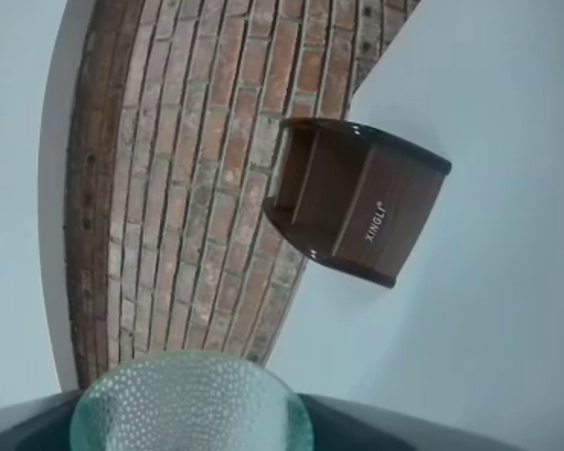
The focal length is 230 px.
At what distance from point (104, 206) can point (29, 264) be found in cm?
28.5

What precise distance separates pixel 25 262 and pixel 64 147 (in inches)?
14.06

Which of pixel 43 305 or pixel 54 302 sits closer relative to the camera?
pixel 43 305

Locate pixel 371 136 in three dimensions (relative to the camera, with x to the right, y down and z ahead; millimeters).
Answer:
(59, -58, 158)

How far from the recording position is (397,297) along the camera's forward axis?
0.580 ft

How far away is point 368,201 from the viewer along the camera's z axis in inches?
6.78

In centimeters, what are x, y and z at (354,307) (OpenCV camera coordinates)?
(7.9, 8.1, 24.1)

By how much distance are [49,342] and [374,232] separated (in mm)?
874

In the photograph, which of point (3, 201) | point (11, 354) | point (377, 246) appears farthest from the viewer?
point (11, 354)

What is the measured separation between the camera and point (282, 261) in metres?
0.537

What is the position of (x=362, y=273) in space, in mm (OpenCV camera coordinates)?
(64, 35, 187)

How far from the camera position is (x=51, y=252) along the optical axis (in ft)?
1.405

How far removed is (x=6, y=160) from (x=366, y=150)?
806mm

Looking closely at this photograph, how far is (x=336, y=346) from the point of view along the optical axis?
0.242 meters

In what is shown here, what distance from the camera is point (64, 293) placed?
0.487 meters

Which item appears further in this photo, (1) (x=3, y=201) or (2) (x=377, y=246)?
(1) (x=3, y=201)

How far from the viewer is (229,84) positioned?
19.54 inches

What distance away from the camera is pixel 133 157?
508 millimetres

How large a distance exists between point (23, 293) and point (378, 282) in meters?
0.877

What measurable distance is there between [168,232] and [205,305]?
0.704 feet

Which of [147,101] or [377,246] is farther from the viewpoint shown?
[147,101]

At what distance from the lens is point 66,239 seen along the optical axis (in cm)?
51.8

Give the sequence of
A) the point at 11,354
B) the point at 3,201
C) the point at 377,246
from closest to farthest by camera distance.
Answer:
the point at 377,246, the point at 3,201, the point at 11,354
